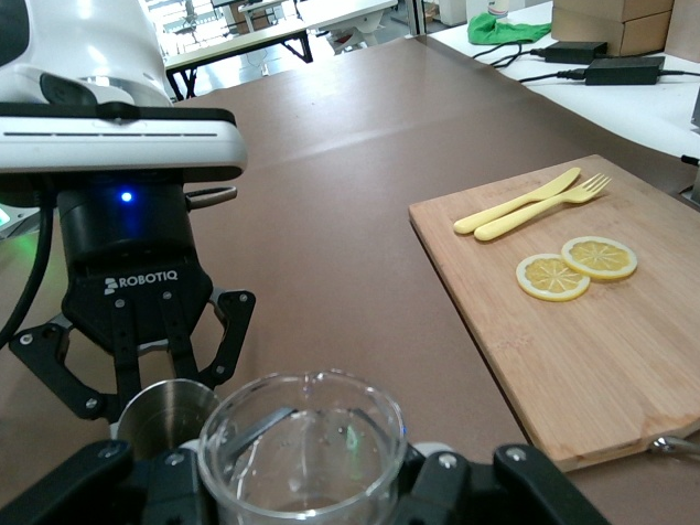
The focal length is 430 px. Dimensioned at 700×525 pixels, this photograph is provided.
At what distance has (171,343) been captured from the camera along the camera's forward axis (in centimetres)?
22.5

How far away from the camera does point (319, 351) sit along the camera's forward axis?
38.2 centimetres

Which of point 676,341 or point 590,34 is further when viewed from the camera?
point 590,34

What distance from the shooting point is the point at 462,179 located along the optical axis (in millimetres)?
568

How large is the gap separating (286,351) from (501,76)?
0.76m

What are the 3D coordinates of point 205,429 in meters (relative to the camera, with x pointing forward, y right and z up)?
(0.114, -0.039, -0.045)

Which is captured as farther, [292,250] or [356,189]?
[356,189]

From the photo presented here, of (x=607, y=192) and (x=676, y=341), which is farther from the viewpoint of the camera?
(x=607, y=192)

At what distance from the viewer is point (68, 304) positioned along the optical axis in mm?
216

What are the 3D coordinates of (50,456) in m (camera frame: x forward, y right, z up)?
(0.357, -0.252, -0.163)

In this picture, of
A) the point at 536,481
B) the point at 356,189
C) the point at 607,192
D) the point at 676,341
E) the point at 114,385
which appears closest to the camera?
the point at 536,481

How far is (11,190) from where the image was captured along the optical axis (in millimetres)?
201

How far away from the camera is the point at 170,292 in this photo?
0.772 feet

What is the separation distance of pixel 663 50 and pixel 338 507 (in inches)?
39.47

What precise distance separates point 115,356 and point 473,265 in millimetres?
302

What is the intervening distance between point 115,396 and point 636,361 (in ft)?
1.05

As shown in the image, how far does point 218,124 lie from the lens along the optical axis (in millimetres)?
216

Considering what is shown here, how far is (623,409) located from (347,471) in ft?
0.73

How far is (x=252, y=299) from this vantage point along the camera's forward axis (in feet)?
0.89

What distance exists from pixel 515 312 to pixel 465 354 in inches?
2.06

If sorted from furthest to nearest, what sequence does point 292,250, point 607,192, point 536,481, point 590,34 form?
point 590,34, point 292,250, point 607,192, point 536,481

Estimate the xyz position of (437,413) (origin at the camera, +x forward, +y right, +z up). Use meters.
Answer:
(0.307, 0.063, -0.109)

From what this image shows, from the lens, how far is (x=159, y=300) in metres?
0.23
